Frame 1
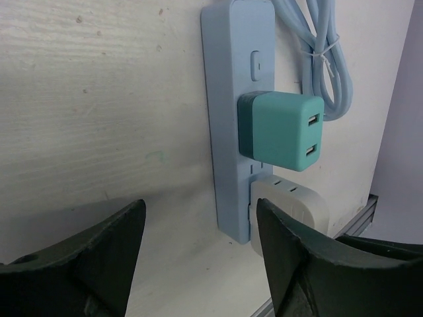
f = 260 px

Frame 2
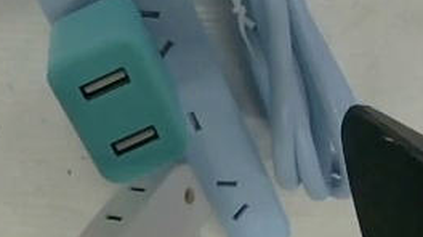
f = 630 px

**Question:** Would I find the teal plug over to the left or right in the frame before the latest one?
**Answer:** Right.

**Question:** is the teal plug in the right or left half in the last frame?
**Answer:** Left.

